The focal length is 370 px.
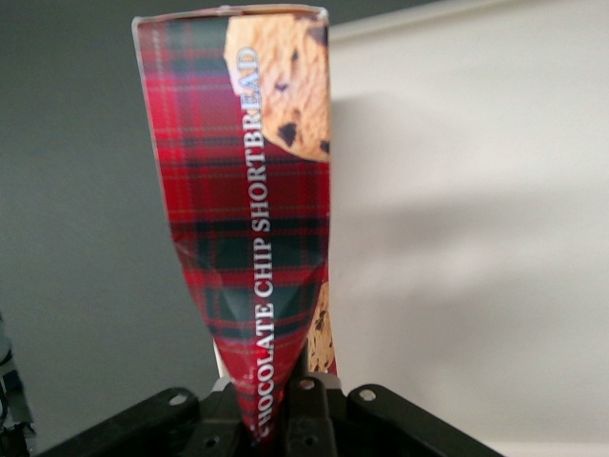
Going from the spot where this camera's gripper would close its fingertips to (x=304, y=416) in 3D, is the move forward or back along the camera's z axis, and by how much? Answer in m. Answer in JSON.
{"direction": "back", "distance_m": 0.069}

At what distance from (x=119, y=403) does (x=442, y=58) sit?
36.4 cm

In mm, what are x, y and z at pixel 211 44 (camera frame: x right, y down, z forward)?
(-20, -39, 75)

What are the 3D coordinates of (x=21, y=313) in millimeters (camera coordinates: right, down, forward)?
(-250, 70, 321)

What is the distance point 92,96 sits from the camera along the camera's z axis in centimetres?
27.3

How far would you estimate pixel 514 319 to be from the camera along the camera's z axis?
238 mm

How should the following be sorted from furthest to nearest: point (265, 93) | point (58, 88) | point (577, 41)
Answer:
point (58, 88) → point (577, 41) → point (265, 93)

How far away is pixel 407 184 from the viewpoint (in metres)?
0.238

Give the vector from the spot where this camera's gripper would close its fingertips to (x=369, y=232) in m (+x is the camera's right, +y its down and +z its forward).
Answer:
(0.054, -0.053, 0.085)

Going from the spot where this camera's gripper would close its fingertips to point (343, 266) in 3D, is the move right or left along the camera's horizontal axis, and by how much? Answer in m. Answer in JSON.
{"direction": "right", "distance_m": 0.037}

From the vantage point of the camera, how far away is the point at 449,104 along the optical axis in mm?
226

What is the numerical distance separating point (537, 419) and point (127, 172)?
338 millimetres

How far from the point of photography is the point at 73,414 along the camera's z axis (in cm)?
32.9

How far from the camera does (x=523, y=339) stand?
0.784ft

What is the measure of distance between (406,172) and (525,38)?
0.327 feet

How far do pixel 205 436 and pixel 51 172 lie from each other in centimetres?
28.9

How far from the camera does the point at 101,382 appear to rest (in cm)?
31.7

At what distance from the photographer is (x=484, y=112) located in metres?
0.223

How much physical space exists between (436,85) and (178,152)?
19.5 cm

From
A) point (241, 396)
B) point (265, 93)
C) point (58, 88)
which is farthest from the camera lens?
point (58, 88)

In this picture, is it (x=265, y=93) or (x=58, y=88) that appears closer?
(x=265, y=93)

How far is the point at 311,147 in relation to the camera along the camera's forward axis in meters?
0.083

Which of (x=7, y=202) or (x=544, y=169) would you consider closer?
(x=544, y=169)

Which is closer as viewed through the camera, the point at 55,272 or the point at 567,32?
the point at 567,32

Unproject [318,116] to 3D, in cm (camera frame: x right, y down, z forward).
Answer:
(0.2, -2.6, 8.1)

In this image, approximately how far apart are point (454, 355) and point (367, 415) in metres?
0.175

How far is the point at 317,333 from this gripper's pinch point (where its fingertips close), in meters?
0.019
